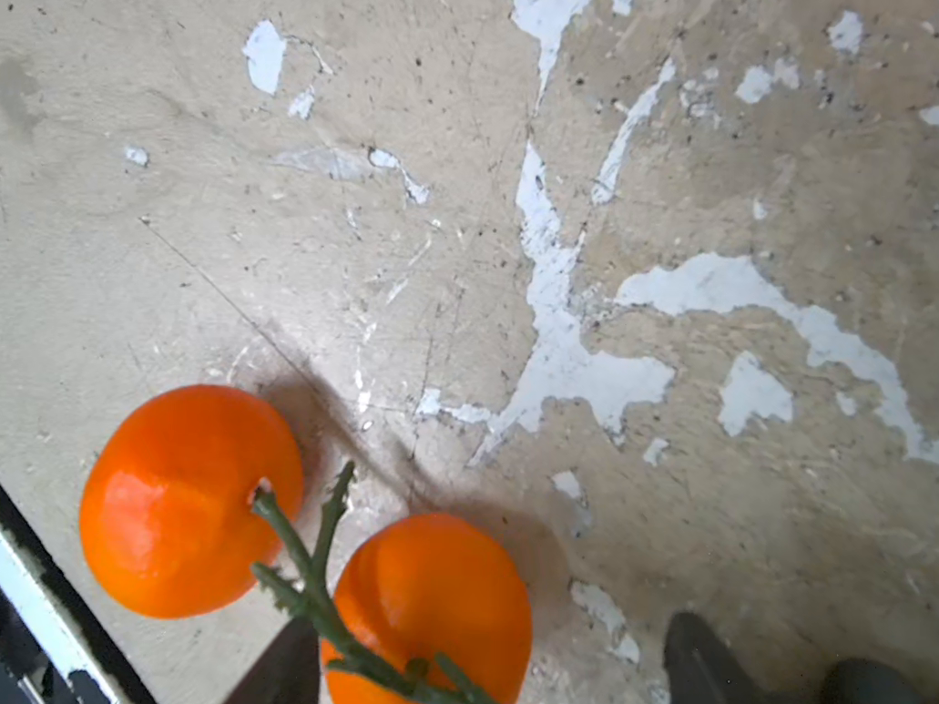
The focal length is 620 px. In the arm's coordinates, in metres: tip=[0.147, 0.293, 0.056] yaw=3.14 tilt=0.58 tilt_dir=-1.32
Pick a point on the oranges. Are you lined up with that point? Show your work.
Oranges: at (430, 638)
Where the gripper would land: (504, 593)
Offset right in the image ≈ -0.013 m
Offset up in the image ≈ -0.005 m
Image right, in the arm's axes = (cos(yaw), sin(yaw)) = (cos(3.14), sin(3.14)) = (-1.000, 0.002)
Image up, in the arm's axes = (-sin(yaw), cos(yaw)) = (-0.002, -1.000)
Move = offset right · image right + offset up · image up = -0.013 · (-1.000, 0.002) + (-0.005) · (-0.002, -1.000) = (0.013, 0.005) m
New position = tip + move = (0.147, 0.293) + (0.013, 0.005) = (0.160, 0.298) m
Length of the move = √(0.013² + 0.005²) = 0.014 m
Lined up (within 0.02 m)? 0.014 < 0.02, so yes
